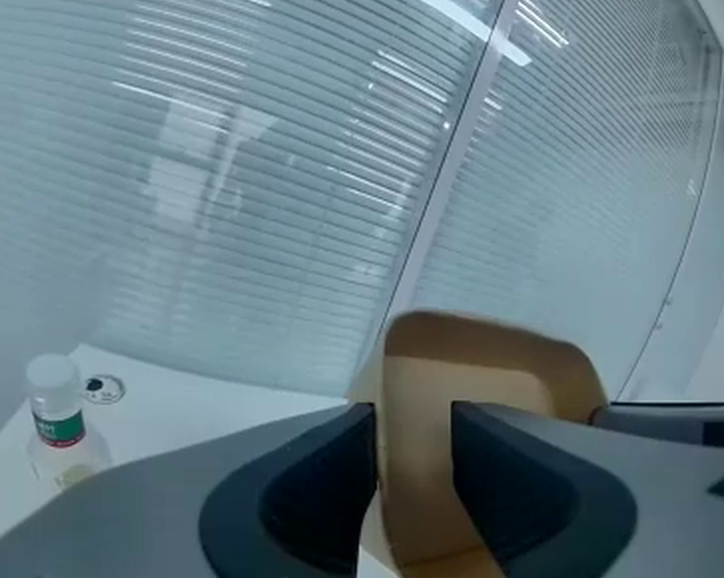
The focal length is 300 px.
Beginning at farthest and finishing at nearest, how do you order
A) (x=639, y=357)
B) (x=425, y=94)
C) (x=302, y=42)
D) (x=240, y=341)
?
(x=639, y=357), (x=240, y=341), (x=425, y=94), (x=302, y=42)

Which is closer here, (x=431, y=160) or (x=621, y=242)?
(x=431, y=160)

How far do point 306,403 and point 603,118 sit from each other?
3.057 feet

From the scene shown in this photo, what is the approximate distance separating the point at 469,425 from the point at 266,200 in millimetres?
451

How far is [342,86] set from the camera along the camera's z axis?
1.352ft

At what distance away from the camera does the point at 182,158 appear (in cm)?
40.7

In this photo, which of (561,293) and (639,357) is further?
(639,357)

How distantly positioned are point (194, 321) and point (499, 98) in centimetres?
68.7

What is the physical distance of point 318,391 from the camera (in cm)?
59.6

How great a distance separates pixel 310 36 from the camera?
372mm

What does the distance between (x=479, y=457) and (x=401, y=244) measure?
0.470 m

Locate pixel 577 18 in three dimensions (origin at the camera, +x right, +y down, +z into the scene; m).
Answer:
(0.470, -0.615, 0.415)

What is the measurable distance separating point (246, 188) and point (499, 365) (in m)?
0.434

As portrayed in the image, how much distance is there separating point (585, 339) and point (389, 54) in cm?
91.9

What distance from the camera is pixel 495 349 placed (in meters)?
0.152

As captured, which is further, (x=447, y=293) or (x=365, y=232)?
(x=447, y=293)

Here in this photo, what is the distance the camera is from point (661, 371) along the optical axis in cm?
102.6

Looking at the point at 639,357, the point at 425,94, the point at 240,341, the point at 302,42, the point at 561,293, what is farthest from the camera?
the point at 639,357

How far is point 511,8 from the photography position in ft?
1.271

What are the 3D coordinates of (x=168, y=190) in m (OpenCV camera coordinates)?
(-0.302, -0.145, 0.420)

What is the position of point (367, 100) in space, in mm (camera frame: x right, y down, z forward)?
(2, -300, 427)

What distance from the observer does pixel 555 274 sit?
0.643 m

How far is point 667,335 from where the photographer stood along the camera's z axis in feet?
3.086
